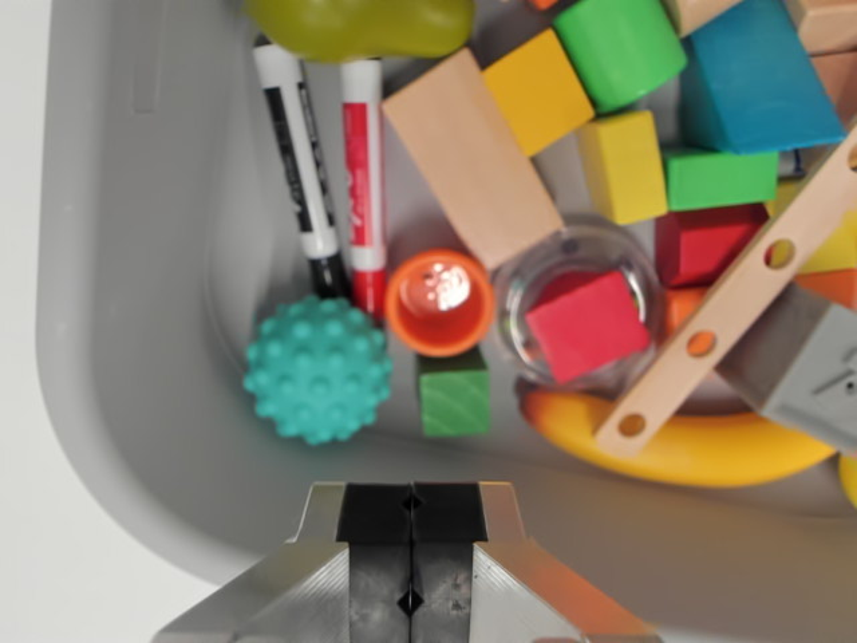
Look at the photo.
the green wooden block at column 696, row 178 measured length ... 46 mm
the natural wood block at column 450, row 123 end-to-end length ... 88 mm
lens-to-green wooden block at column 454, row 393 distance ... 322 mm
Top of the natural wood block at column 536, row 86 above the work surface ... 25 mm
